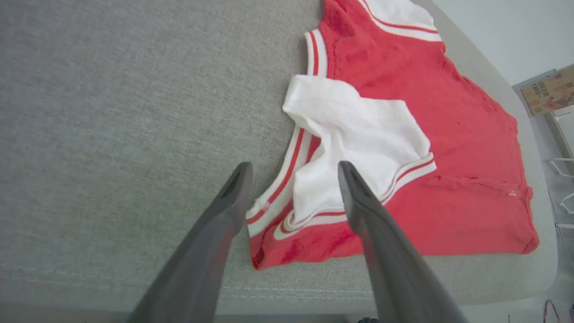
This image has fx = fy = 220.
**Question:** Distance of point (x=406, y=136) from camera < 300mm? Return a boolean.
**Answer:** True

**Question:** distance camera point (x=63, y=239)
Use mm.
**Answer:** 97mm

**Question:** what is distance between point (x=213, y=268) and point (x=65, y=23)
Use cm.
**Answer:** 14.6cm

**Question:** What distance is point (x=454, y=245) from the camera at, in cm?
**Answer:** 23.2cm

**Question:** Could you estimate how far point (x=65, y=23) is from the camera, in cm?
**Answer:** 10.8cm

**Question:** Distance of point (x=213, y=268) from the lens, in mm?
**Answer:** 68mm

